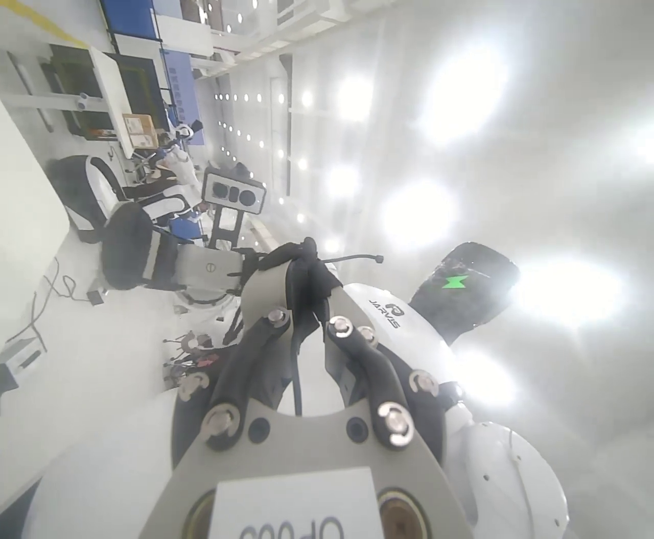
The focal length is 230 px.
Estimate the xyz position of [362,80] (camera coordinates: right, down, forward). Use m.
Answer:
(0.805, -3.151, 3.824)

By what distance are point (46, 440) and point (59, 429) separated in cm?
11.3

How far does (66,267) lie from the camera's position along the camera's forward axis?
171.3 cm

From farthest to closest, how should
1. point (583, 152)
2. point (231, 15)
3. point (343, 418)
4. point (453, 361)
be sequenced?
point (231, 15)
point (583, 152)
point (453, 361)
point (343, 418)

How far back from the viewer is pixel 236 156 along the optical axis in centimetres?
733.2

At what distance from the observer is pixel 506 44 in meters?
2.299

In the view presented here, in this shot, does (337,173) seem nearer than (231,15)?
Yes

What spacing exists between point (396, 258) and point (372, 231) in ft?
2.294

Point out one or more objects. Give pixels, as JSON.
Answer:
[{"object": "thin black plastic zip tie", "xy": [379, 259]}]

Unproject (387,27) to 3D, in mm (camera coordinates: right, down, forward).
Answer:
(1049, -3478, 3295)

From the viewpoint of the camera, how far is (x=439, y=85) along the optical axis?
9.514 ft

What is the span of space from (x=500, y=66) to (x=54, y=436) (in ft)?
15.287

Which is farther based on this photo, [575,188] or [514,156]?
[514,156]

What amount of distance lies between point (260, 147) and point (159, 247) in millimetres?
7659

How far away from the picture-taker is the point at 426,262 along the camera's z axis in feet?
11.986

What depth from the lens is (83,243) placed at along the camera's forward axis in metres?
2.019

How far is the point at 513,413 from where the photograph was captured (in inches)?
111.44

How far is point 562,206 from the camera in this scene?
2.168 meters
